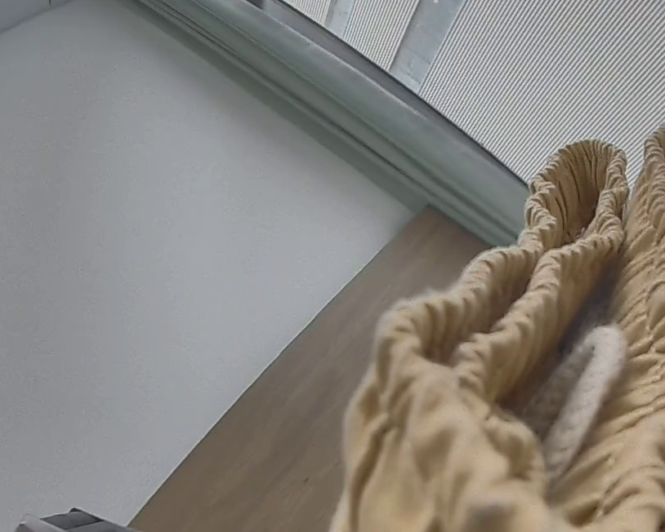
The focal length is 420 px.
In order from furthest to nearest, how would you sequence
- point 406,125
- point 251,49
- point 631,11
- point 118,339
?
point 251,49, point 406,125, point 118,339, point 631,11

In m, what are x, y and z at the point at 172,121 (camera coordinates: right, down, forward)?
(-0.596, -0.523, 1.538)

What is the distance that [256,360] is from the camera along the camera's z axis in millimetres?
1163

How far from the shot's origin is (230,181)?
1458mm

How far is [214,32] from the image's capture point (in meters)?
1.596

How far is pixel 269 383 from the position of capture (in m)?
1.091

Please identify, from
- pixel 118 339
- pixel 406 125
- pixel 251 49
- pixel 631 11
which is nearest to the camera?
pixel 631 11

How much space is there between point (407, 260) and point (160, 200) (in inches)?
32.23

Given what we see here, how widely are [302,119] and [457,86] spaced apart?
1.990ft

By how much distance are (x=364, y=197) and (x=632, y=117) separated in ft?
3.065

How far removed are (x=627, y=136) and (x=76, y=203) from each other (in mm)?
1677

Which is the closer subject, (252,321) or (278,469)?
(278,469)

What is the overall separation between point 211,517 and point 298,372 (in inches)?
16.54

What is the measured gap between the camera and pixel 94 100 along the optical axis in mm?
1526

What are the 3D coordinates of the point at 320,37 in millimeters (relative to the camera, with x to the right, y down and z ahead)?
(-74, -848, 1512)

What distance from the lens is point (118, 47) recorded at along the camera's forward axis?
1.688 m

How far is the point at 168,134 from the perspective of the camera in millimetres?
1505

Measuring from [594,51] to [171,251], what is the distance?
1329 mm

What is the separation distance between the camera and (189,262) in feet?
4.197

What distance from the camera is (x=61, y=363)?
1.066 metres

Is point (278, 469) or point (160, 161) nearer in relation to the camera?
point (278, 469)

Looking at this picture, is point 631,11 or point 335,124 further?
point 335,124

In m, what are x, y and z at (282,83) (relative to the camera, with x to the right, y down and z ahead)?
(-0.204, -0.671, 1.550)
